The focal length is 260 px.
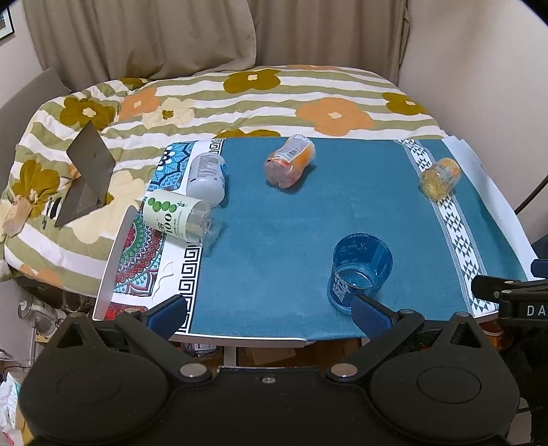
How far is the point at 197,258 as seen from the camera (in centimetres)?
34.8

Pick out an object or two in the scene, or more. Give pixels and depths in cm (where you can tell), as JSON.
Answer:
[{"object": "white cup", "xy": [207, 177], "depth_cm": 35.6}, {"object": "clear blue cup", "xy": [360, 271]}, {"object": "orange cup", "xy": [291, 161], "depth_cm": 37.2}, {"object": "table", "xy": [110, 274], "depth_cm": 30.5}, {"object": "green-print cup", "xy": [182, 218], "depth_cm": 31.7}, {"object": "yellow cup", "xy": [440, 178], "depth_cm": 35.1}]

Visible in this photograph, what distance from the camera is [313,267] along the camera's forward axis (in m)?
0.33

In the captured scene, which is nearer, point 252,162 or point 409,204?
point 409,204

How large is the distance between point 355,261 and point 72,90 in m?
1.87

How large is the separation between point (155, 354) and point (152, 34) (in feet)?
5.31

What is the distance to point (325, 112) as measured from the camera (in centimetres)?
86.8

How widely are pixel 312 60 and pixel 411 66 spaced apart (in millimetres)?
585

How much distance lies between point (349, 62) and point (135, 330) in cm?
168.3

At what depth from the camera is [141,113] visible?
0.97 m

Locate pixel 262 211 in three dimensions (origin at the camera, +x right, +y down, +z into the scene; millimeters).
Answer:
(-9, -41, 389)

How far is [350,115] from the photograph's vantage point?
2.808ft

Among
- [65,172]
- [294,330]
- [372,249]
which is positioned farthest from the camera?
[65,172]

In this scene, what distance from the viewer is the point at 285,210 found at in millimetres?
389

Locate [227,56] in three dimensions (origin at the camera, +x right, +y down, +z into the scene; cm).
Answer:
(-22.8, -99.3, 113.2)

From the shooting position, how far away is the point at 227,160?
1.511 ft

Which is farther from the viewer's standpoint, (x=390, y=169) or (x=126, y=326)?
(x=390, y=169)

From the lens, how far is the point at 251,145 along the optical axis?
0.48 metres
